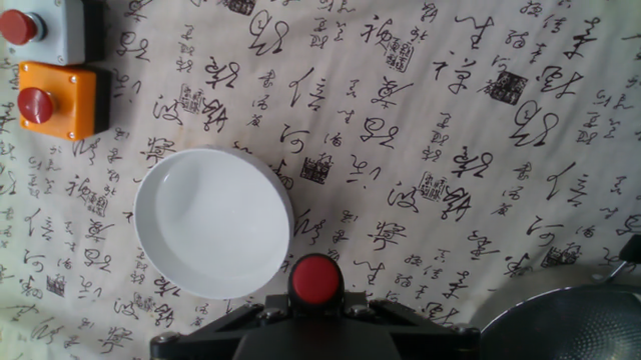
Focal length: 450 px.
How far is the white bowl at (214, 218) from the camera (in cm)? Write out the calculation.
Physical size: about 18.4 cm
Opposite edges: (213, 148), (213, 298)
Apparent size = 298 - 148 = 150 px
Depth = focal length * physical size / apparent size = 450 * 18.4 / 150 = 55.2 cm
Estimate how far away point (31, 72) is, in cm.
50.4
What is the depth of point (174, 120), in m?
0.56
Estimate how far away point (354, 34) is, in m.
0.49
